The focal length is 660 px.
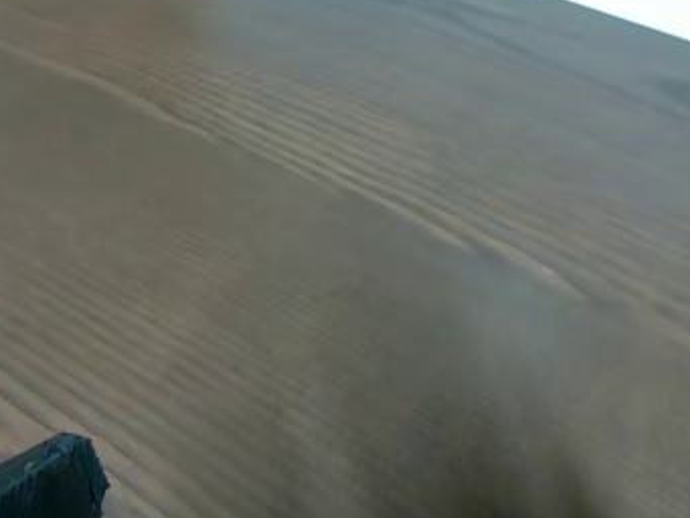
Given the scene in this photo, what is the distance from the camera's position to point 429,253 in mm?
326

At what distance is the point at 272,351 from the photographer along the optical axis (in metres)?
0.279

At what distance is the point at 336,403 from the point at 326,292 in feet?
0.192

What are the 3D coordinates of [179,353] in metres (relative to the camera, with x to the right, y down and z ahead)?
(-0.067, 0.038, 0.276)

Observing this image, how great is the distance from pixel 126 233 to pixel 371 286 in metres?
0.119

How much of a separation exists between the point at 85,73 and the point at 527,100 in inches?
11.16

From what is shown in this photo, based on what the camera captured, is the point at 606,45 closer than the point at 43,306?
No

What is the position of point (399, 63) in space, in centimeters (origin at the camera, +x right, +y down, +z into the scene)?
(3.9, -13.7, 45.5)

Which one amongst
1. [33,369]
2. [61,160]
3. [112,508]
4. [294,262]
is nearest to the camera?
[112,508]

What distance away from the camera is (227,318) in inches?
11.41

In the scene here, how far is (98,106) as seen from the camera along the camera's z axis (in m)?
0.389

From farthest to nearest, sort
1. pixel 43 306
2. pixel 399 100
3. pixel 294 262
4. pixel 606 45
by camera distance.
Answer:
pixel 606 45 > pixel 399 100 > pixel 294 262 > pixel 43 306

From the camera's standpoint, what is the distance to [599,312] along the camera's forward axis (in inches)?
12.09

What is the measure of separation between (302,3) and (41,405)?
36.5cm

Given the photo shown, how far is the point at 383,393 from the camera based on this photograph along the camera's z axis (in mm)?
269

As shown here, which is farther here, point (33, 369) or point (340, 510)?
point (33, 369)

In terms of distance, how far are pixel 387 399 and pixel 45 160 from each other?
0.723 feet

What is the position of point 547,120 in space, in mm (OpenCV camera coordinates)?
(134, -91, 421)

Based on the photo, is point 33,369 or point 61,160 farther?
point 61,160

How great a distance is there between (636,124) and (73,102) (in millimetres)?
356

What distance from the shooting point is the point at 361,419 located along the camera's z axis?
10.19 inches

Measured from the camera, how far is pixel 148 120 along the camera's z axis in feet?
1.260

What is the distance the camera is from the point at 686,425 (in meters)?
0.266
